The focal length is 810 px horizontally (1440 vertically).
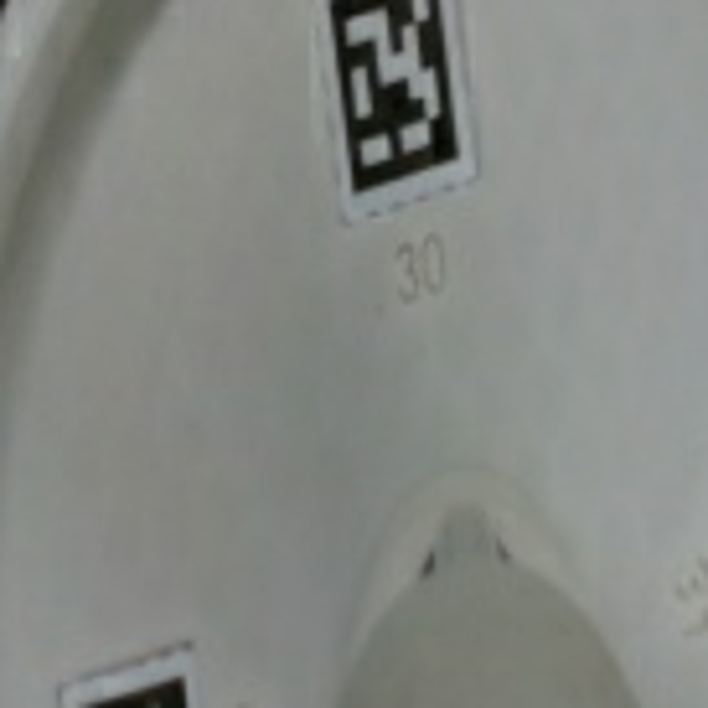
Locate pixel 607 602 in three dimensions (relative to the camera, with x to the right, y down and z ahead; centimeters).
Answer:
(4.8, 2.7, 15.2)

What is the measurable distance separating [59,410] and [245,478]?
3.5 centimetres

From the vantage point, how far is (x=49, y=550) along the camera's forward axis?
0.16m

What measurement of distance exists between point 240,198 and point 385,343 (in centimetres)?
3.1

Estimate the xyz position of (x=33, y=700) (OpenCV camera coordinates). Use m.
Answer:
(-0.060, 0.037, 0.162)

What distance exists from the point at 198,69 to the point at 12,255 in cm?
3.9

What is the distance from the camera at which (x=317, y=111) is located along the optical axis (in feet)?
0.51

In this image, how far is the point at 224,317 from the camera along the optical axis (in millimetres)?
157

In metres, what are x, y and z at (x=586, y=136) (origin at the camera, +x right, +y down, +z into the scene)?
(0.044, -0.023, 0.150)

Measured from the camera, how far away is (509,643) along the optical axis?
81mm

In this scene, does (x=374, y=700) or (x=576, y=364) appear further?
(x=576, y=364)

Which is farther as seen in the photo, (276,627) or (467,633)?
(276,627)

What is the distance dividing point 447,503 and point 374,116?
4.3cm

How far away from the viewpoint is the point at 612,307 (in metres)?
0.15

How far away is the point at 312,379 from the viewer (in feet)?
0.51

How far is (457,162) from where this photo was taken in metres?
0.15

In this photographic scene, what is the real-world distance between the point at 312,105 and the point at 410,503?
0.151 feet

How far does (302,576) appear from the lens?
0.16 metres

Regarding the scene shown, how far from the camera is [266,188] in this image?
156 mm

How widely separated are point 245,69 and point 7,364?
54mm
